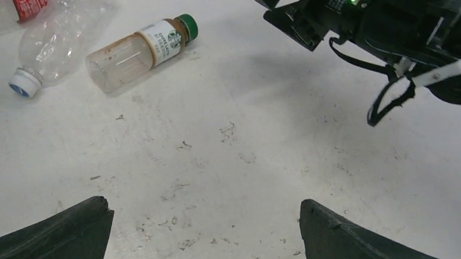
**Question:** If this shot were printed on clear film and looked at from the back, would the cap at <25, 84> appear on the left or right of the bottle at <122, 60>?
**Answer:** Right

**Question:** Which would survive longer if the image were gradually cropped from the right: the bottle at <122, 60> or the cap at <25, 84>?
**Answer:** The cap

